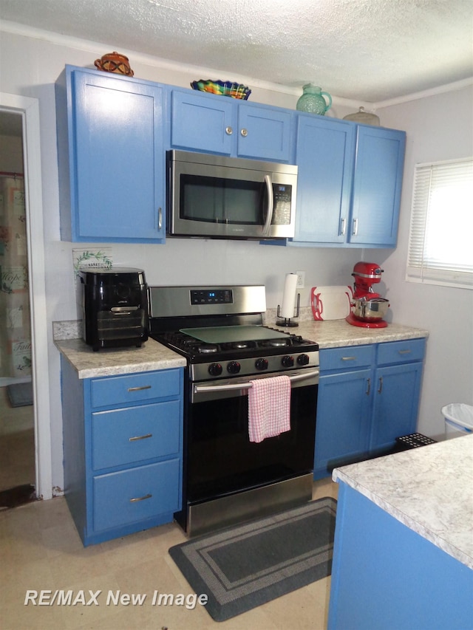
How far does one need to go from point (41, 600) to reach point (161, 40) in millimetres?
2613

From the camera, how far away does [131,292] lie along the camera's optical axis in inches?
88.4

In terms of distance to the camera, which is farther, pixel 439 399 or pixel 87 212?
pixel 439 399

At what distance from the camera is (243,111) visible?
2.52 meters

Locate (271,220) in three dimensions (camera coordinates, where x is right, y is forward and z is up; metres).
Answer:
(0.20, 2.66, 0.54)

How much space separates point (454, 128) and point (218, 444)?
2.42m

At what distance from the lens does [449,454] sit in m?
1.33

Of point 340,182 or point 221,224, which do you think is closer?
point 221,224

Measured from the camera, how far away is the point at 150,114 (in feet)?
7.45

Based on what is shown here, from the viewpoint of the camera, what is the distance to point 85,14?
2.06m

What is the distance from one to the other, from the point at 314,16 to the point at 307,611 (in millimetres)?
2508

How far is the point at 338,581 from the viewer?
129 centimetres

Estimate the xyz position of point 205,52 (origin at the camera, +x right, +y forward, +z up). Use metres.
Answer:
(-0.16, 2.45, 1.40)

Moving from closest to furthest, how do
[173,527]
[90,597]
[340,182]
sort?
1. [90,597]
2. [173,527]
3. [340,182]

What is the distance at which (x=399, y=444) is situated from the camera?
3.00m

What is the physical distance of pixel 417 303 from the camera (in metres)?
3.22

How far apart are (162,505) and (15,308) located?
292cm

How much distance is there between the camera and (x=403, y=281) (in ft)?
10.9

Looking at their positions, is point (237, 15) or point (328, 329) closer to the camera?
point (237, 15)

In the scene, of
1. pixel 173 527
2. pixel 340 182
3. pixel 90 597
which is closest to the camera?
pixel 90 597

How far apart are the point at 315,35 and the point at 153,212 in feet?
3.77

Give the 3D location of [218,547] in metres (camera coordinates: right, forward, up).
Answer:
(-0.09, 2.22, -1.12)

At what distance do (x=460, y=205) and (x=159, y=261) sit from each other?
190 centimetres
